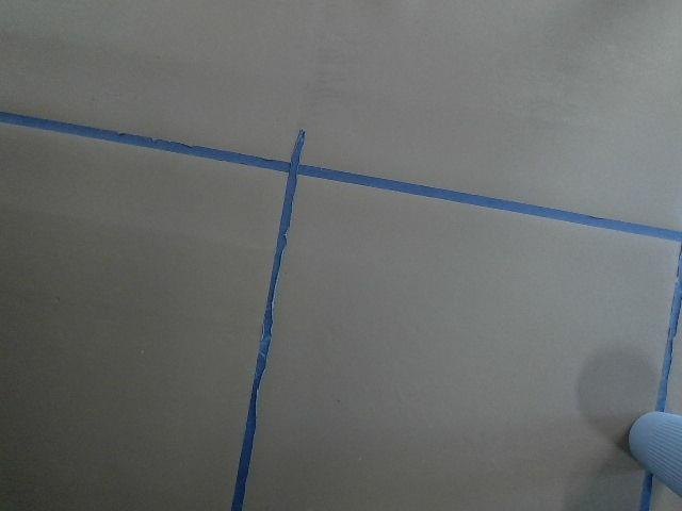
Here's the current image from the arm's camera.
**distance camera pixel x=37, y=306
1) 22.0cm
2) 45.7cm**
2

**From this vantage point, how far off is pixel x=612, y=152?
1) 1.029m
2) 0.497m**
2

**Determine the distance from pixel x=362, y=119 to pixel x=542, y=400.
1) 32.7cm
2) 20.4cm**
1

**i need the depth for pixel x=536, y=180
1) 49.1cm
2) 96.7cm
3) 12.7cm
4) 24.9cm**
1

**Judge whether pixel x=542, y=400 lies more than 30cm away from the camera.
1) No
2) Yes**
2

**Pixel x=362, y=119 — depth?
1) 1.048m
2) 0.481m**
2

